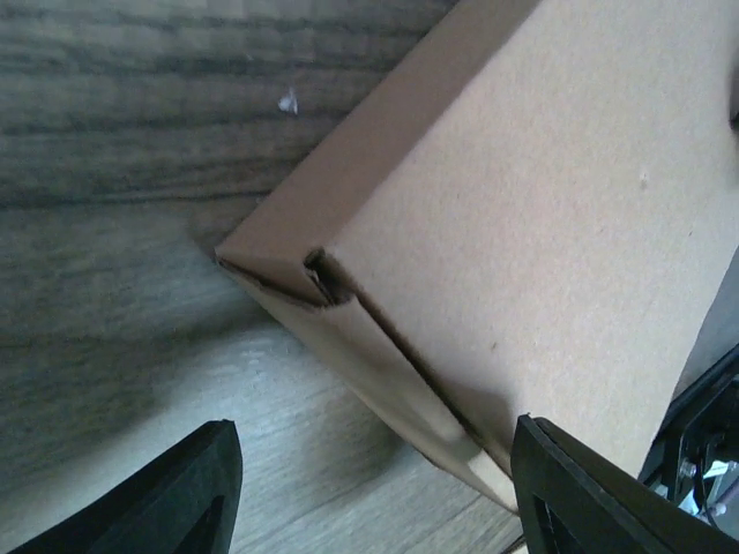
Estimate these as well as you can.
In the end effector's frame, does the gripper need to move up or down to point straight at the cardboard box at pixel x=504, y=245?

up

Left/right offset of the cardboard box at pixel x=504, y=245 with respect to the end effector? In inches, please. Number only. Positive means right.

1.0

